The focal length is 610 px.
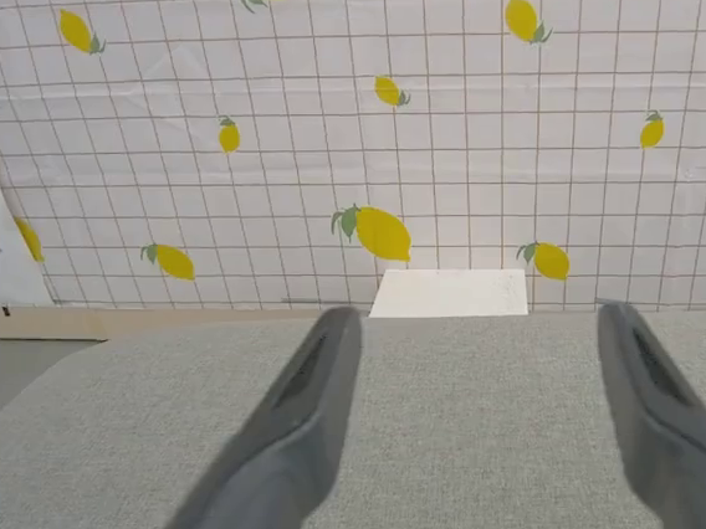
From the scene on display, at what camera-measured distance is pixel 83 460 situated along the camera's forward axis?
0.343 meters

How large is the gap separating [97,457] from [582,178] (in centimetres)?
70.4

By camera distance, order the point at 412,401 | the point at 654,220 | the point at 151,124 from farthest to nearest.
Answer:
1. the point at 151,124
2. the point at 654,220
3. the point at 412,401

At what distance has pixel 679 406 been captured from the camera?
0.246ft

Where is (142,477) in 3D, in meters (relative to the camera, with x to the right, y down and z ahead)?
(-0.104, 0.107, 0.322)

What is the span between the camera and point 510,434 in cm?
29.8

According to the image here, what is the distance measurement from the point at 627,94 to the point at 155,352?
65.4cm

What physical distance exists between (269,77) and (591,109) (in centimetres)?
43.5

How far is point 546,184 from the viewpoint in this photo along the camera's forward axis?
2.763 ft

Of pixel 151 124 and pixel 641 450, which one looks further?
pixel 151 124

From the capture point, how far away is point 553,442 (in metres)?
0.287

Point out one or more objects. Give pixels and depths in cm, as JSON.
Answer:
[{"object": "lemon-print backdrop", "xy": [433, 106], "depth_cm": 82.7}]

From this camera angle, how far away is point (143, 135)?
3.072 ft

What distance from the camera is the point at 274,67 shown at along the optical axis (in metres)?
0.850

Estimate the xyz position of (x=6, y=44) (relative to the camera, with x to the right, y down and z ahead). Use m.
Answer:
(-0.464, -0.300, 0.912)

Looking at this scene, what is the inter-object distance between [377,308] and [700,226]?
48.6 centimetres

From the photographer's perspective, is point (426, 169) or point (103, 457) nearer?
point (103, 457)

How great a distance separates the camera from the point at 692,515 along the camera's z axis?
0.064 metres
